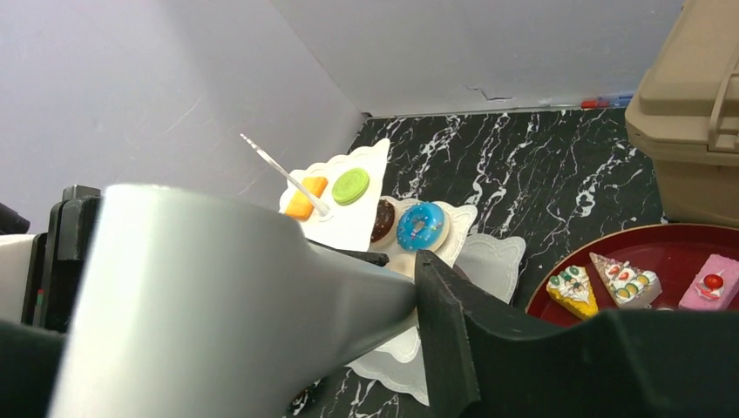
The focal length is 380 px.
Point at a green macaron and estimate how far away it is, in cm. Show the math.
Position in the image: (349, 185)
Opposite edges: (335, 202), (365, 171)
Apparent size = √((365 − 335)² + (202 − 171)²) = 43 px
Real size ≈ 4.4 cm
Depth = focal length × real size ÷ apparent size = 380 × 4.4 ÷ 43 = 38.9 cm
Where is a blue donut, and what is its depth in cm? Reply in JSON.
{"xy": [421, 224], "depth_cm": 44.8}
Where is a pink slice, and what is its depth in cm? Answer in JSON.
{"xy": [708, 283], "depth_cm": 35.4}
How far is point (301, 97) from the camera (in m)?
0.90
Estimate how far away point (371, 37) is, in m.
0.77
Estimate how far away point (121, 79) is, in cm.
64.6
